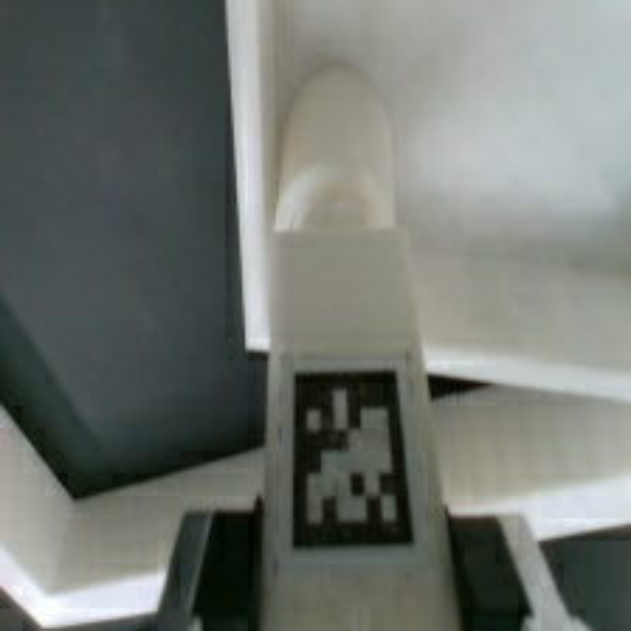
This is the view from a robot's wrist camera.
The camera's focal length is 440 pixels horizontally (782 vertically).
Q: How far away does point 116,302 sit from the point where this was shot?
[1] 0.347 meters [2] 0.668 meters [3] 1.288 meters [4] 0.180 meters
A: 4
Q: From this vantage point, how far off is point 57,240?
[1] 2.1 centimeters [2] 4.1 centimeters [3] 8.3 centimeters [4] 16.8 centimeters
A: 4
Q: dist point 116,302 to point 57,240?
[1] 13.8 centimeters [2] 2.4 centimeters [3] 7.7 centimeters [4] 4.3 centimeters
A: 2
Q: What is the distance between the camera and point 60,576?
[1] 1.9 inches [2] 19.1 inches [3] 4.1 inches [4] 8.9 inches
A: 4
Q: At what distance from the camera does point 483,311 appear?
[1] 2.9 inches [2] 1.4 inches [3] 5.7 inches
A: 3
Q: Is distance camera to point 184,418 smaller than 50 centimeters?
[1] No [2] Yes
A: 2
